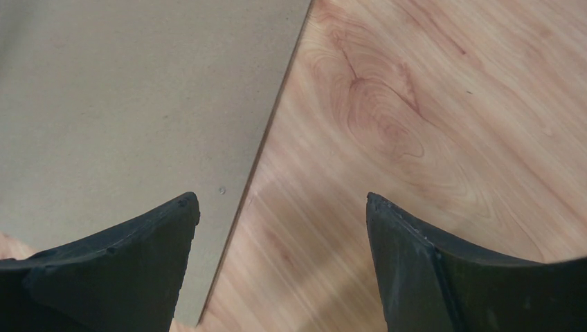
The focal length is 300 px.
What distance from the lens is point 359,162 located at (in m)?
0.185

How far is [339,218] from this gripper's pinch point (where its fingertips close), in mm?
53

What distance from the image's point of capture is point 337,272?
0.599 ft

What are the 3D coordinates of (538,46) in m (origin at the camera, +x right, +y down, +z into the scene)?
(0.143, -0.068, 0.170)

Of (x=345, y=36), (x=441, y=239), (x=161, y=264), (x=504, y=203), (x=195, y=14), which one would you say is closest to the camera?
(x=441, y=239)

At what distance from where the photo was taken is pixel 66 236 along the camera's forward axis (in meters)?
0.221

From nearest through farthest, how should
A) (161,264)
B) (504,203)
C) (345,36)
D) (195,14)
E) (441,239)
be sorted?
(441,239) < (161,264) < (504,203) < (345,36) < (195,14)

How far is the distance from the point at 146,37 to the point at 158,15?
0.019 metres

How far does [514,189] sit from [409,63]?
0.311ft

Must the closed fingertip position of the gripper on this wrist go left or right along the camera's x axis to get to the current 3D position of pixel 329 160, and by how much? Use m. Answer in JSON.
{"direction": "right", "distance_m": 0.030}

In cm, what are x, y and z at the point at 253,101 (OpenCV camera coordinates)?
(-2.5, -4.2, 20.0)

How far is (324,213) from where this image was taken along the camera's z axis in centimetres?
18.7

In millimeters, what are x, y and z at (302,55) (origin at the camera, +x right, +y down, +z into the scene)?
(8, -72, 196)

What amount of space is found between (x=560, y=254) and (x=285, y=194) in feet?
0.514

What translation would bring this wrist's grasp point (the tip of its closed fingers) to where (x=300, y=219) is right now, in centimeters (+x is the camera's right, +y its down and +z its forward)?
(1.2, 1.7, 4.0)

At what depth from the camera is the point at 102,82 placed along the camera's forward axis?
0.737ft

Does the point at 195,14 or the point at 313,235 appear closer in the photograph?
the point at 313,235

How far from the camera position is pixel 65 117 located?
22.9 centimetres

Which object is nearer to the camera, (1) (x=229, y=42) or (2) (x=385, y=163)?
(2) (x=385, y=163)

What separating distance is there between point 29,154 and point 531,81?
0.355 metres

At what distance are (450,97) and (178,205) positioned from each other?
0.163 meters

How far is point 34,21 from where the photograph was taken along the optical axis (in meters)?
0.242

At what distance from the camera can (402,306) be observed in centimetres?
9.7

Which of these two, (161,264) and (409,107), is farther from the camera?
(409,107)

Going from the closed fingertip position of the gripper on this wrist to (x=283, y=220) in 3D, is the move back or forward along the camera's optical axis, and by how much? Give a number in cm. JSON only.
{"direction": "forward", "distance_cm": 4.2}

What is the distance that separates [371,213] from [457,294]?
7.1cm

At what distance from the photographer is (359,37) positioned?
0.190 meters
